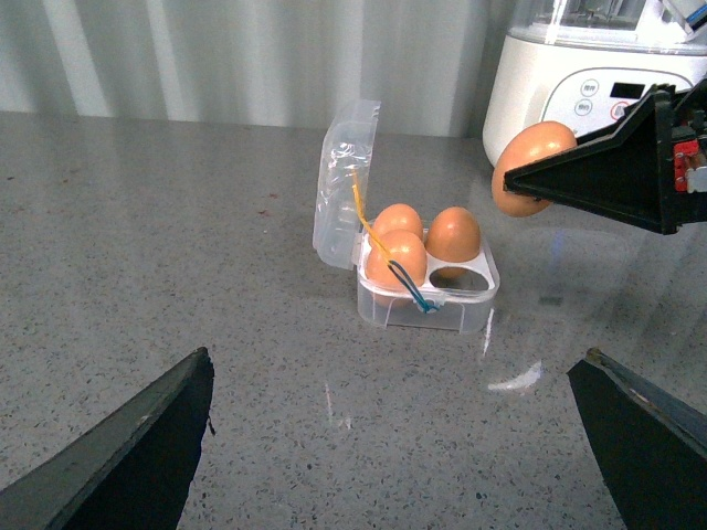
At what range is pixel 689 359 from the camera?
11.96 inches

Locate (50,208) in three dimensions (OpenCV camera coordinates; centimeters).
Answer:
(-31.2, -6.6, 45.0)

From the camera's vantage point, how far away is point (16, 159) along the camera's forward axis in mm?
561

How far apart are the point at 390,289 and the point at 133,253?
0.773ft

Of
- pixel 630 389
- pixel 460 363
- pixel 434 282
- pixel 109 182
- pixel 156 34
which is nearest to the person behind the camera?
pixel 630 389

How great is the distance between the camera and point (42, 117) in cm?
73.3

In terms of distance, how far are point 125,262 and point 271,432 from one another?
22.1 cm

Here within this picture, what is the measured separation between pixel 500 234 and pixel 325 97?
42.0cm

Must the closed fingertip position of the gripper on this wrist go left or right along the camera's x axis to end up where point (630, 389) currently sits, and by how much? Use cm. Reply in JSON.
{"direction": "right", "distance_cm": 4.4}

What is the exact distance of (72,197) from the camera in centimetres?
47.6

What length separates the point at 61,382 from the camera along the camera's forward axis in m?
0.259

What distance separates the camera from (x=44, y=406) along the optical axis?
244mm

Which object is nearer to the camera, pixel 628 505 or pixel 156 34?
pixel 628 505

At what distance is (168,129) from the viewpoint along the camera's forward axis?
70.9 centimetres

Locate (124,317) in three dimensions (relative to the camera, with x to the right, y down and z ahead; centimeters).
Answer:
(-16.2, 3.2, 31.0)

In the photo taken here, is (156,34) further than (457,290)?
Yes

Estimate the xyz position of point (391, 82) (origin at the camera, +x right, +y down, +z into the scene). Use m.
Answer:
(0.063, -0.306, 0.708)

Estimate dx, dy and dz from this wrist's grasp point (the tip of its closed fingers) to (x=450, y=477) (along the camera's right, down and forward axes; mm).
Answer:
(40, 82, 118)

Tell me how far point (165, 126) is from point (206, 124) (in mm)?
65

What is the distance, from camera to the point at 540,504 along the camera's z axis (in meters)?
0.211

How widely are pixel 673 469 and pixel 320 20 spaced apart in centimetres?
73.0

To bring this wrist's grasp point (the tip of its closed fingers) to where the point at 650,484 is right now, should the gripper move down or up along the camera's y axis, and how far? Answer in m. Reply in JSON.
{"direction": "down", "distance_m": 0.017}

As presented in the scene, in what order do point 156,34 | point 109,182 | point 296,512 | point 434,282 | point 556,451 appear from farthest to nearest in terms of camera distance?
point 156,34 > point 109,182 > point 434,282 > point 556,451 > point 296,512

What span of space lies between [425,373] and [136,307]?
0.695ft

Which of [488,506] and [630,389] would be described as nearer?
[630,389]

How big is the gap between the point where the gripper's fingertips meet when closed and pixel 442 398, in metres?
0.176

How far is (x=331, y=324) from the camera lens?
31.6 centimetres
